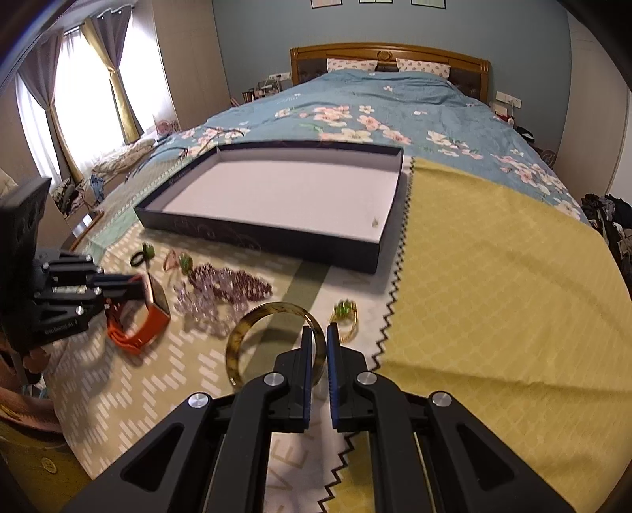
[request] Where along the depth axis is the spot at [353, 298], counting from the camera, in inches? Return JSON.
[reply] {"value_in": 6.4}
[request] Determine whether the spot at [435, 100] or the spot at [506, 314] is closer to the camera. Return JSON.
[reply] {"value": "spot at [506, 314]"}
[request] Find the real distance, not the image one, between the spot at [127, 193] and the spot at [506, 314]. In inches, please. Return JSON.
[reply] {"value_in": 23.9}
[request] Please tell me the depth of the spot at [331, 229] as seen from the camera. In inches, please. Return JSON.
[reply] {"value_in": 8.3}
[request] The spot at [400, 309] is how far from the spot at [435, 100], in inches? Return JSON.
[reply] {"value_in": 64.2}
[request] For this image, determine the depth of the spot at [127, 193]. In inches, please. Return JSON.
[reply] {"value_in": 14.3}
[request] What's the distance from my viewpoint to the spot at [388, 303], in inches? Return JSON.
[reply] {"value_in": 6.2}
